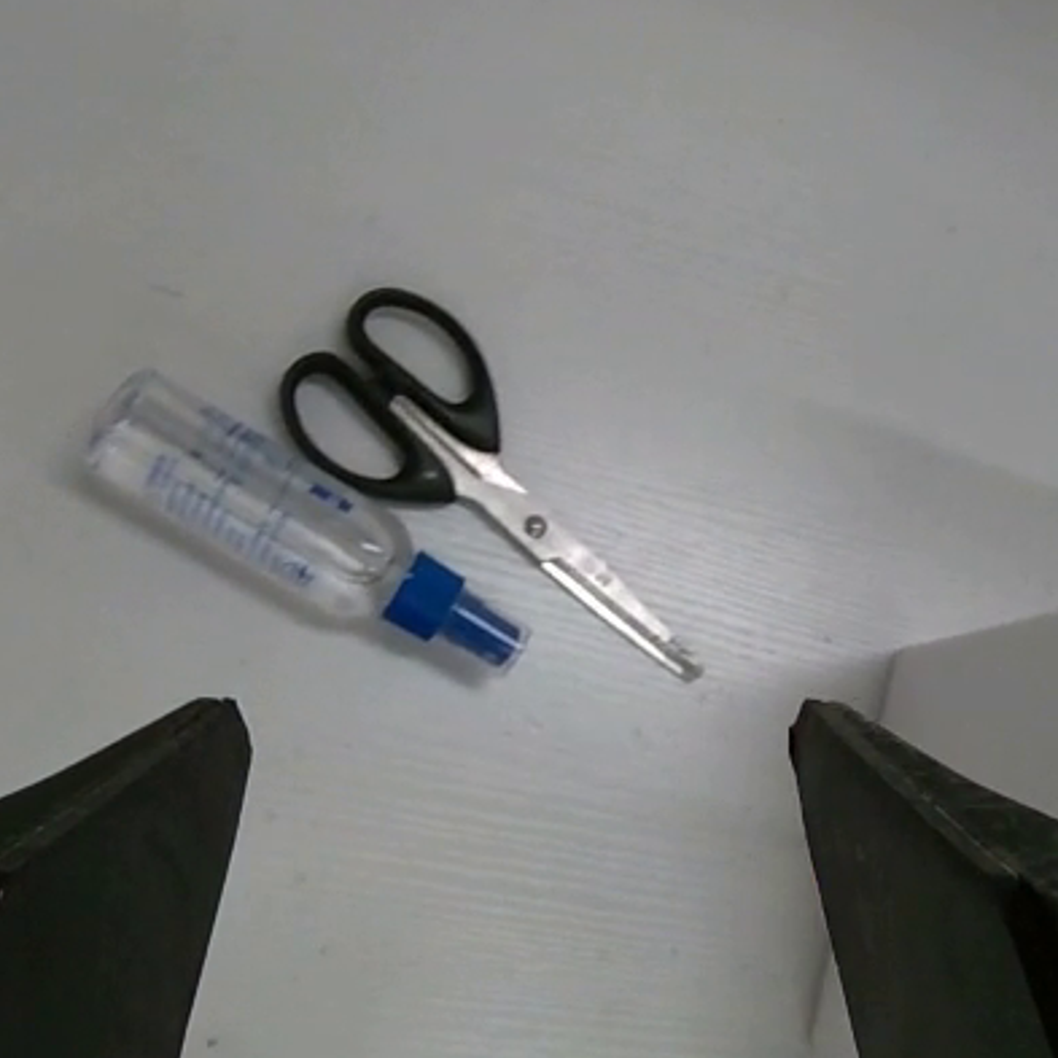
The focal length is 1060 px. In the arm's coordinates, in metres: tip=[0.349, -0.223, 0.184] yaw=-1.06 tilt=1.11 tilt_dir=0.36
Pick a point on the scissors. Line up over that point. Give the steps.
Scissors: pixel (440, 437)
Where the gripper would land: (376, 771)
Gap right in the picture: about 0.016 m
Gap up in the picture: about 0.102 m
Picture right, in the arm's axes = (cos(yaw), sin(yaw)) = (cos(-1.06), sin(-1.06)) = (0.489, -0.872)
Picture up, in the arm's axes = (-sin(yaw), cos(yaw)) = (0.872, 0.489)
Move = gap right * picture right + gap up * picture up = 0.016 * (0.489, -0.872) + 0.102 * (0.872, 0.489) = (0.097, 0.036) m
Target = tip + move = (0.349, -0.223) + (0.097, 0.036) = (0.446, -0.187) m
Length of the move = sqrt(0.097^2 + 0.036^2) = 0.103 m
Already lined up (within 0.02 m)? 0.103 >= 0.02, so no
